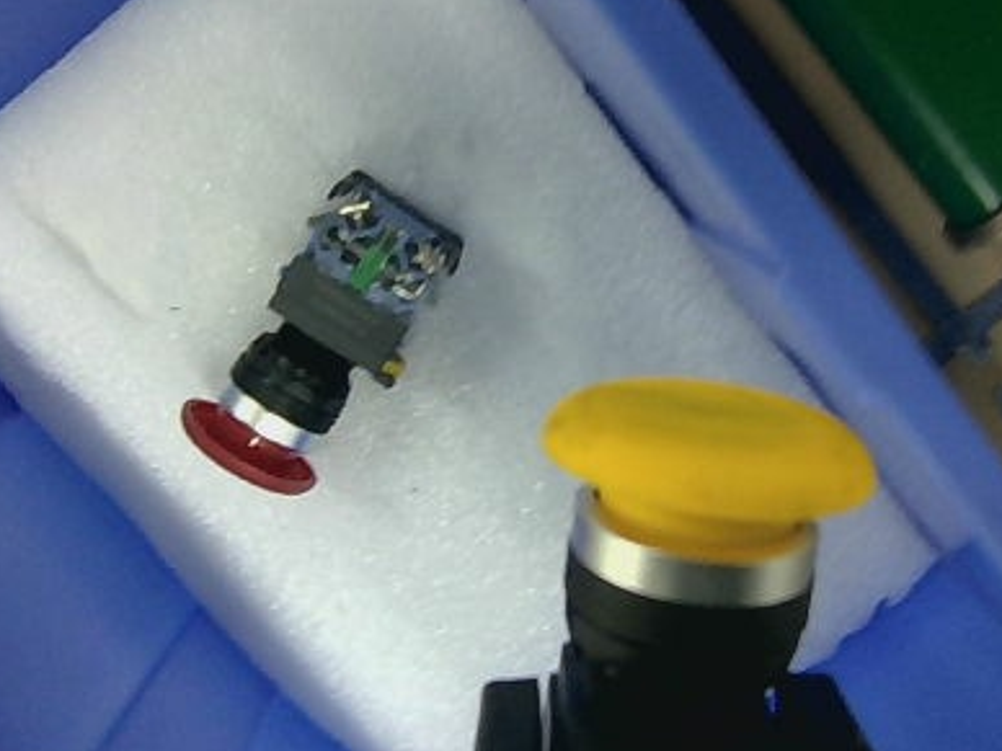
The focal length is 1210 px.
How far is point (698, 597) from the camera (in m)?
0.13
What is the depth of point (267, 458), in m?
0.30
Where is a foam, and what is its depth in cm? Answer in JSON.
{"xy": [102, 241], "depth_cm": 30.4}
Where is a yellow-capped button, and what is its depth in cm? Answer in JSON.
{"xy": [703, 468], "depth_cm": 13.0}
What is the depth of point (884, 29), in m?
0.28
